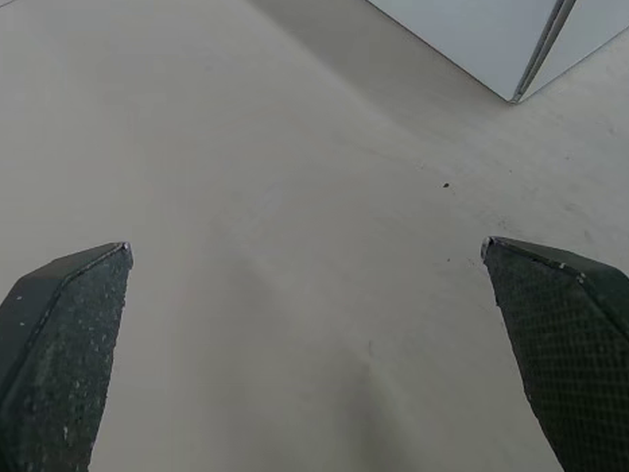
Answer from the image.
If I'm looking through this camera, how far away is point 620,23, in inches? 8 inches or so.
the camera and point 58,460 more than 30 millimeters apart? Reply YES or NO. YES
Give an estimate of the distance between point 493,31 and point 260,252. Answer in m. 0.10 meters or so.
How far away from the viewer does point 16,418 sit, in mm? It's roughly 56 millimeters from the lens.
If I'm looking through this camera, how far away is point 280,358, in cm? It's roughly 14 centimeters from the lens.
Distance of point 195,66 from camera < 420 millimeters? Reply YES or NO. YES
